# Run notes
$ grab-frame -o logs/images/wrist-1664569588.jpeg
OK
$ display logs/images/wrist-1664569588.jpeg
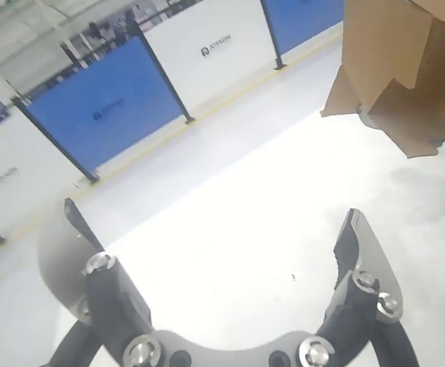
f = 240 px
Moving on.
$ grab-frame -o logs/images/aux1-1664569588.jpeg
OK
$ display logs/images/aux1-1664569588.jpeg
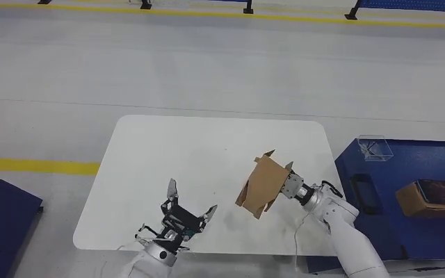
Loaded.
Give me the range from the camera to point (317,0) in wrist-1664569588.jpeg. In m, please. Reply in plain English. The camera is separated from point (317,0) in wrist-1664569588.jpeg by 2.97 m.
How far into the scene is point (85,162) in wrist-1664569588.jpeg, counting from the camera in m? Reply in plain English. The depth of point (85,162) in wrist-1664569588.jpeg is 3.10 m.
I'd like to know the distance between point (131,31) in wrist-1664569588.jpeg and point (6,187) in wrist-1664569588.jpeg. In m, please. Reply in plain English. A straight line from point (131,31) in wrist-1664569588.jpeg to point (6,187) in wrist-1664569588.jpeg would be 2.41 m long.
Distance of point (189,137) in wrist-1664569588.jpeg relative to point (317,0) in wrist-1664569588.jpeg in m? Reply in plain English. Measured in 3D, the distance from point (317,0) in wrist-1664569588.jpeg to point (189,137) in wrist-1664569588.jpeg is 2.40 m.
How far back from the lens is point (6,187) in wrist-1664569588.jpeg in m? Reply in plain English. The range from the camera to point (6,187) in wrist-1664569588.jpeg is 2.89 m.
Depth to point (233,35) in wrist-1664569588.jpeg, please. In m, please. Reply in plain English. The estimated depth of point (233,35) in wrist-1664569588.jpeg from the camera is 2.94 m.
